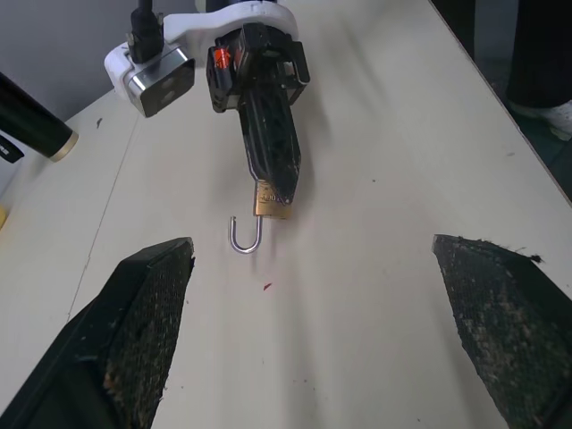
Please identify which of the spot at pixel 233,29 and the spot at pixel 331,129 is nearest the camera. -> It looks like the spot at pixel 233,29 is nearer.
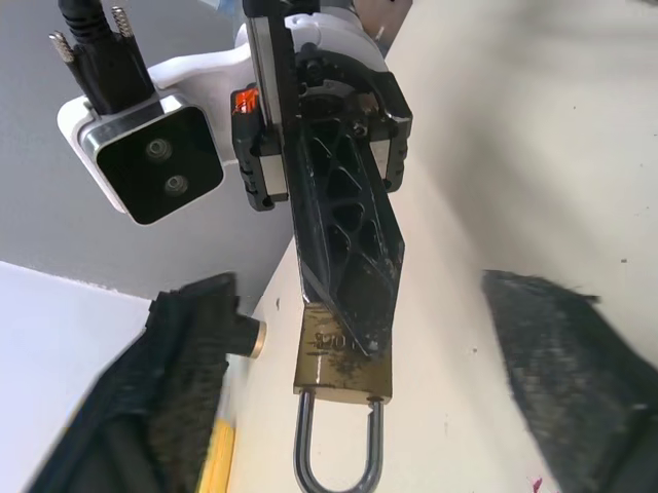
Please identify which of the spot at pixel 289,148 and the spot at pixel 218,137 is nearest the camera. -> It looks like the spot at pixel 289,148 is nearer.
